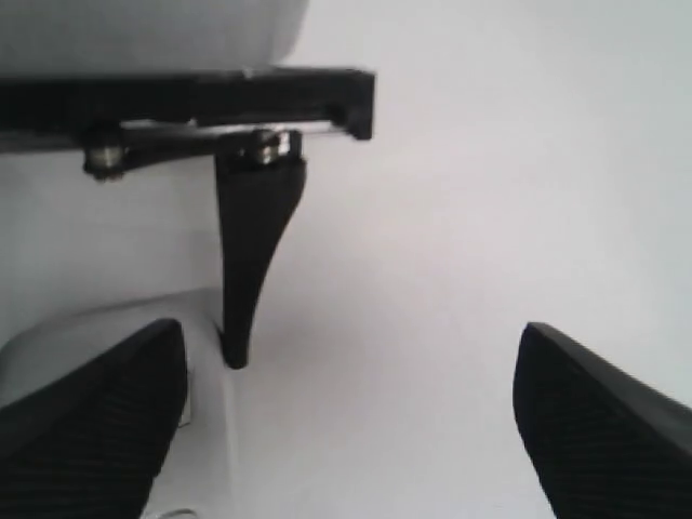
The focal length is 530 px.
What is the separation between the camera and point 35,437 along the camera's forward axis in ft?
0.22

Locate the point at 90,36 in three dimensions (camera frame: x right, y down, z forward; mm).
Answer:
(-32, -25, 67)

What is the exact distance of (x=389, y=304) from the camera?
0.21m

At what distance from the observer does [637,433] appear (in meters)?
0.07

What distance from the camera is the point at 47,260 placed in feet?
0.69

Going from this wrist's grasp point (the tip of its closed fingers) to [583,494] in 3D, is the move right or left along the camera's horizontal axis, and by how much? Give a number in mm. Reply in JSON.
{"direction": "right", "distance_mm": 39}

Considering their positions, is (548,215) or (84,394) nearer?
(84,394)

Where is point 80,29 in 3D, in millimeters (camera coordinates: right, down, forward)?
(-32, -25, 66)

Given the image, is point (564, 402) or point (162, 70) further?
point (564, 402)

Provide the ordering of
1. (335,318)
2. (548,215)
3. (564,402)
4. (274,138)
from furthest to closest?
(548,215) → (335,318) → (274,138) → (564,402)

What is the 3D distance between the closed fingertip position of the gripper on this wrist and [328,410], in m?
0.08

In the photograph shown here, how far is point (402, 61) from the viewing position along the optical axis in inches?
10.44

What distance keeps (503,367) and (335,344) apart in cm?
6.5

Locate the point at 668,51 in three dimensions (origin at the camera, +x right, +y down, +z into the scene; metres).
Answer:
(0.170, -0.098, 0.284)

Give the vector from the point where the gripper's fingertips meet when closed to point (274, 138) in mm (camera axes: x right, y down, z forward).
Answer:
(-22, -61, 30)

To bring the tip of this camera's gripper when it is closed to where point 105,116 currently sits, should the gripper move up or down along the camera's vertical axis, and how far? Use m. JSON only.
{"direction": "up", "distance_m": 0.061}

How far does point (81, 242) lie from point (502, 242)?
17.3 cm

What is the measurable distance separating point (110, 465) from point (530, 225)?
0.19 meters

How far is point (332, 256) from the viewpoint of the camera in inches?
8.63

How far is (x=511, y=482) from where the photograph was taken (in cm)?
19.0

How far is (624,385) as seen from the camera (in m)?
0.09

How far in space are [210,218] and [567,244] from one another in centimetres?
15.2

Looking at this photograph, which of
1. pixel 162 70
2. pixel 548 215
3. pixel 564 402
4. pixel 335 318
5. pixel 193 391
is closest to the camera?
pixel 162 70

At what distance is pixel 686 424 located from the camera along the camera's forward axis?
0.248 feet

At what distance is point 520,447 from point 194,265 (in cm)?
14.1

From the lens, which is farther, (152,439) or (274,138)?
(274,138)

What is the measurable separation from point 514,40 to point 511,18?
15 mm
